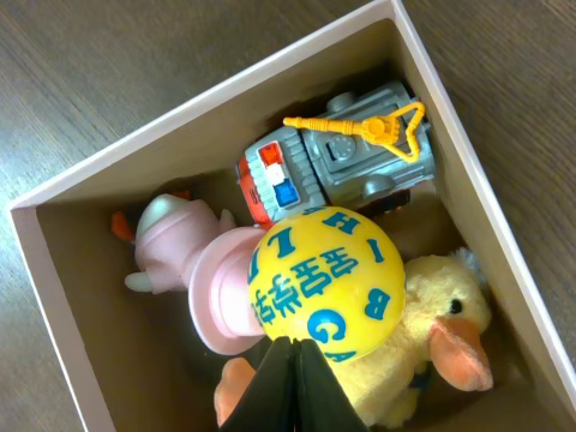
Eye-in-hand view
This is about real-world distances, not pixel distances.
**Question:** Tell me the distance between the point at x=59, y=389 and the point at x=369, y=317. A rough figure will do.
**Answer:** 27 centimeters

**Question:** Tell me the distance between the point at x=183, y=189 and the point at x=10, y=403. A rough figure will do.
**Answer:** 23 centimeters

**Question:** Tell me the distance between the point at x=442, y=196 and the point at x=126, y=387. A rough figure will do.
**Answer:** 19 centimeters

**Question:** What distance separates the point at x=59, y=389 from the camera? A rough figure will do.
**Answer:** 29 centimeters

